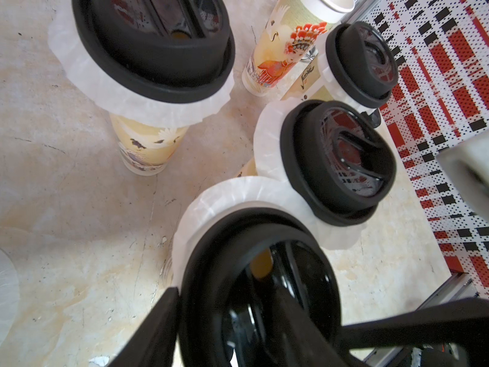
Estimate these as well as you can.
### How far ahead of the fingertips is the round black plastic lid @ (x=361, y=59), measured along the gripper's pointing direction? A rough figure will do.
about 0.15 meters

### Does the round black plastic lid @ (x=361, y=59) appear on the left or right relative to the tool tip?
right

### For the tool to point directly at the round black plastic lid @ (x=361, y=59), does it move up or down in the camera picture?
up

